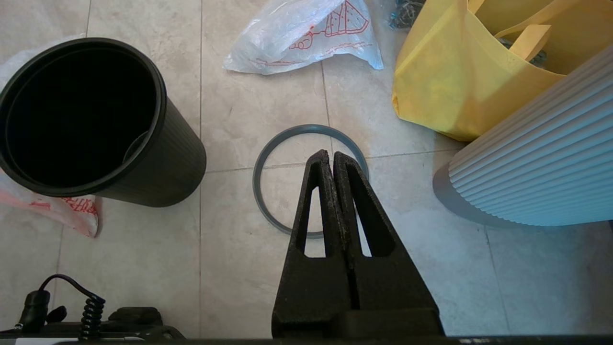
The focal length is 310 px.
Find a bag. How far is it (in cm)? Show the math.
Pixel: (303, 30)
Endpoints: (237, 38), (373, 32)
Span in the image = sqrt((373 - 237)^2 + (38 - 32)^2) = 136 px
Physical span: about 31.4 cm
Distance = focal length * physical span / span in the image = 310 * 31.4 / 136 = 71.6 cm
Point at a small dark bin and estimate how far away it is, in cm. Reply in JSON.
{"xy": [101, 139], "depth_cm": 63.4}
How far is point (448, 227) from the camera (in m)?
0.647
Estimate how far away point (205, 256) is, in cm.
64.6
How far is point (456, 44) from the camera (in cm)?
51.9
